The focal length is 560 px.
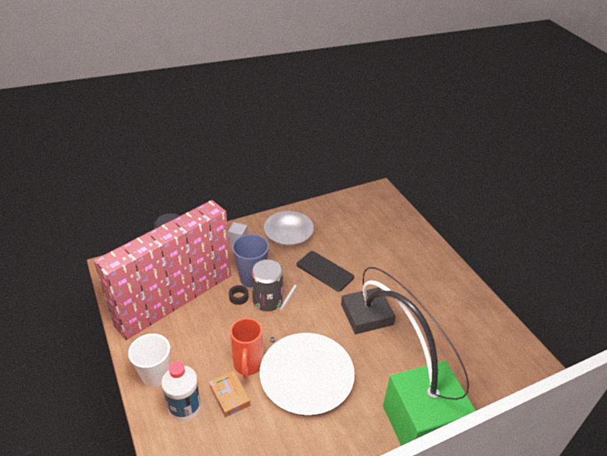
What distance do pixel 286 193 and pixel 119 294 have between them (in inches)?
65.77

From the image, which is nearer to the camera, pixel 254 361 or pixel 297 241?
pixel 254 361

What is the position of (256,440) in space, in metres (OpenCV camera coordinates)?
(-0.093, 0.418, 1.103)

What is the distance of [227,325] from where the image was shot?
130.9cm

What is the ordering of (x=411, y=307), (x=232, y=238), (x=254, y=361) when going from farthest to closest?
(x=232, y=238), (x=254, y=361), (x=411, y=307)

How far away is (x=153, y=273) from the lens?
3.996ft

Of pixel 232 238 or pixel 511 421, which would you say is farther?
pixel 232 238

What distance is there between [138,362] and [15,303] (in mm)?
1306

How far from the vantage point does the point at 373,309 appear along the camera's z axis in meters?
1.310

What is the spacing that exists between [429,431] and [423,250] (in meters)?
0.598

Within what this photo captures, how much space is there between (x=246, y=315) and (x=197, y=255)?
0.186m

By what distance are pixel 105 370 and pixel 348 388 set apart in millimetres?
1164

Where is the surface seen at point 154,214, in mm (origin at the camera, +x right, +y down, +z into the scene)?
(-701, -62, 2636)

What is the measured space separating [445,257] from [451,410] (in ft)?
1.786

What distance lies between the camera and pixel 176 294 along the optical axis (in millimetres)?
1311

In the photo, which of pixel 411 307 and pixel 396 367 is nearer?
pixel 411 307

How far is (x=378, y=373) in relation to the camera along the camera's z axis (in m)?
1.225

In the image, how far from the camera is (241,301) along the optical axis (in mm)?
1351

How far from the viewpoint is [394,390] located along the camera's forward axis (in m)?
1.077

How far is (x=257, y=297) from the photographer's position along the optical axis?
131.7 centimetres

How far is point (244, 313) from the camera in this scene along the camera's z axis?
4.390 ft

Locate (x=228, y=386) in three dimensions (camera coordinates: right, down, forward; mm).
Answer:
(-156, 330, 1165)

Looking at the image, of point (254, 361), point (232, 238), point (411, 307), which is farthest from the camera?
point (232, 238)
